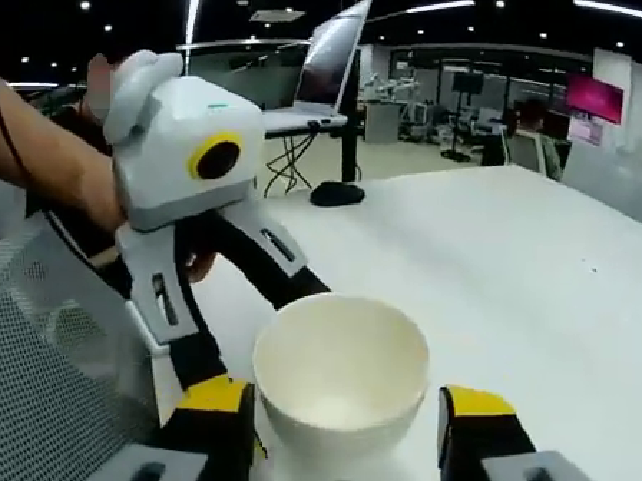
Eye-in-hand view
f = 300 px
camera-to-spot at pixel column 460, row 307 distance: 30.3 centimeters
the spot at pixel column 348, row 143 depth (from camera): 69.8 centimeters
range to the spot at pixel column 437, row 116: 463.4 centimeters
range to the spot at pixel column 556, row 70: 322.2 centimeters
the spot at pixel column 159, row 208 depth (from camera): 13.1 centimeters
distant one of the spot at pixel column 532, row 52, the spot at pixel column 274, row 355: the spot at pixel column 532, row 52
